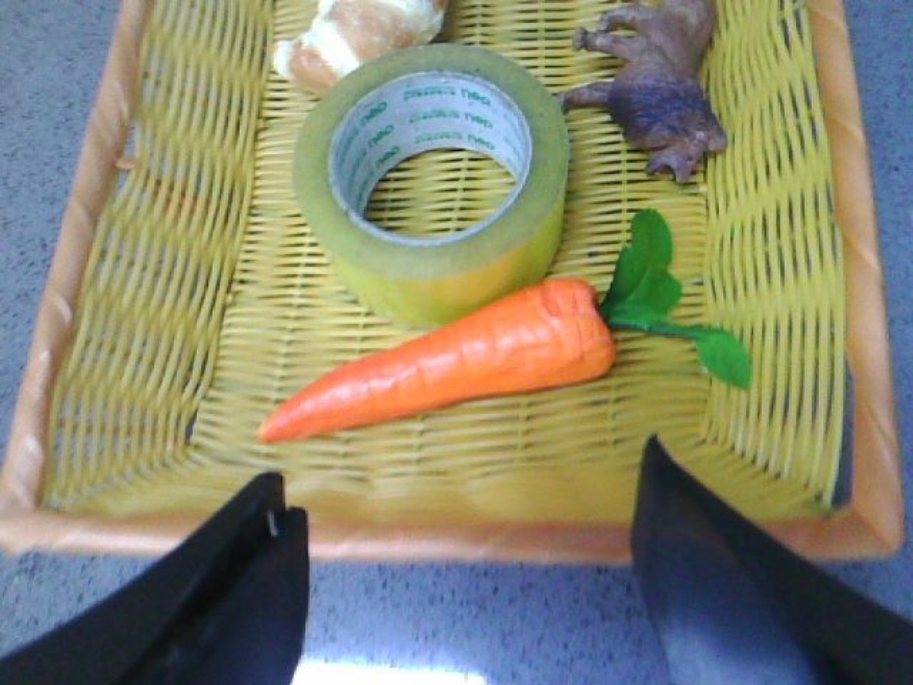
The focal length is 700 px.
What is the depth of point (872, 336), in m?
0.230
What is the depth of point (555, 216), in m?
0.269
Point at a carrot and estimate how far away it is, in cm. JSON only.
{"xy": [544, 336], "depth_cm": 26.0}
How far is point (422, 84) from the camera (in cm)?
29.7
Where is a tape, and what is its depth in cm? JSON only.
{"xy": [414, 100], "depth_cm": 30.4}
